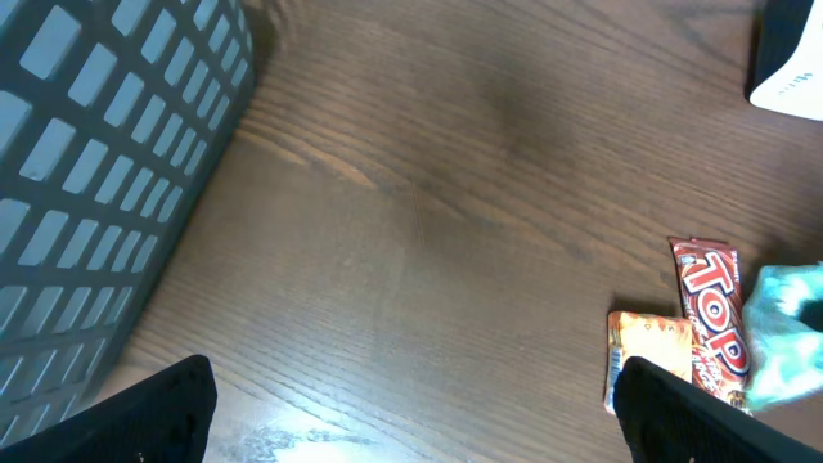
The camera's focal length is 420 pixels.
- the brown-and-red chocolate bar near (704,257) side relative to gripper (left/right): right
- the pale green packet near (785,341) L/R of the fingertips: right
- the pale green packet near (785,341) offset from the fingertips along pointing direction (millimetres): 157
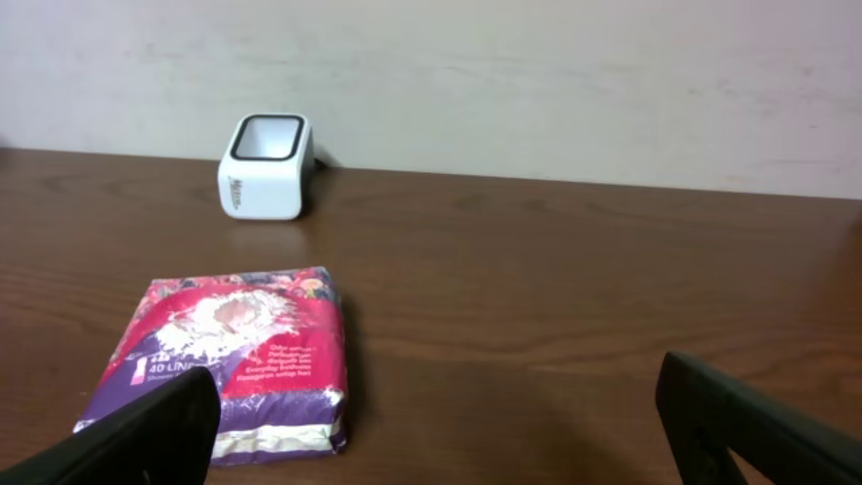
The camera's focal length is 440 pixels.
- the red-and-purple packet near (247,324) side relative to gripper (left/right): left
- the red-and-purple packet near (247,324) offset from the fingertips along pointing direction (millimetres): 138
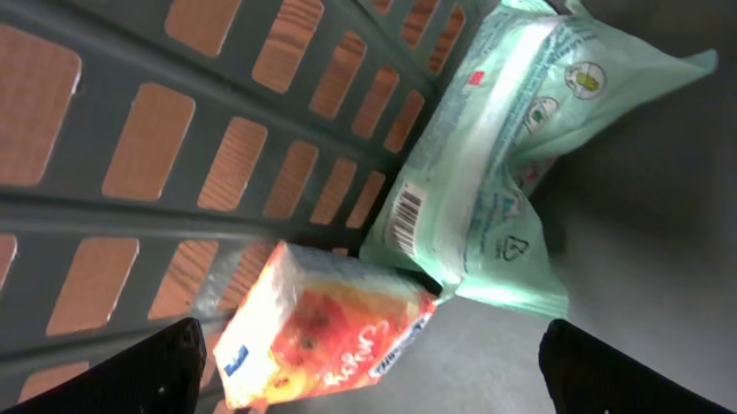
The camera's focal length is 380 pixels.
- the pale green packet near (556,73) side relative to gripper (left/right): right
- the orange carton near (334,314) offset from the fingertips along pointing direction (millimetres): 19
